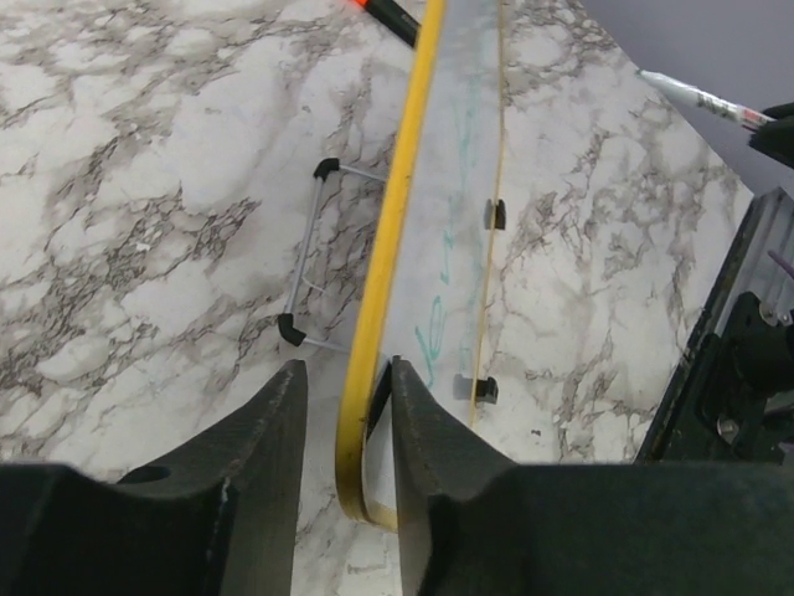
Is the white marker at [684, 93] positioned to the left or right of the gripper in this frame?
right

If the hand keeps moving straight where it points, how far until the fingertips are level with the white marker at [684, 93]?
206 mm

